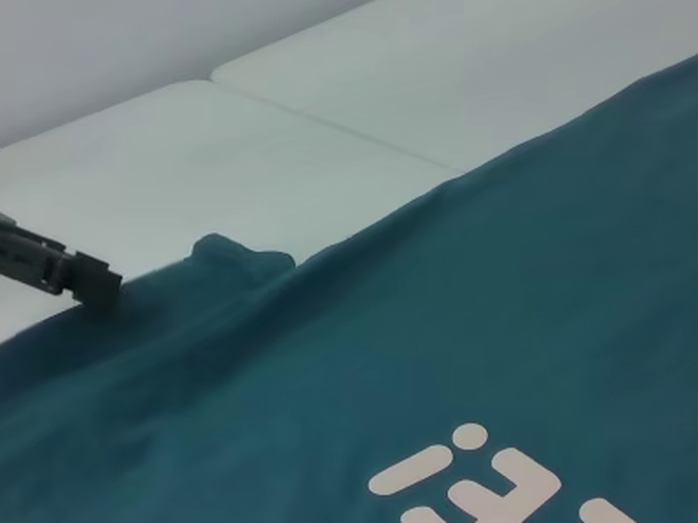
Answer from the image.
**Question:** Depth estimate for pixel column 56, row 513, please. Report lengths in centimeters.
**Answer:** 42.4cm

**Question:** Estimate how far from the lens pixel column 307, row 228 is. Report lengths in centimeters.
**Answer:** 61.9cm

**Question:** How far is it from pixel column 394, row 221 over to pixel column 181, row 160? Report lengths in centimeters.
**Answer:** 22.6cm

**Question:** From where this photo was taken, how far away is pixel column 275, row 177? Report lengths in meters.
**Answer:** 0.691m

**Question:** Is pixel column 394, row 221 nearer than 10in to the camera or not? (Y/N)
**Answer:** N

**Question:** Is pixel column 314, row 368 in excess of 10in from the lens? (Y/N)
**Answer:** Y

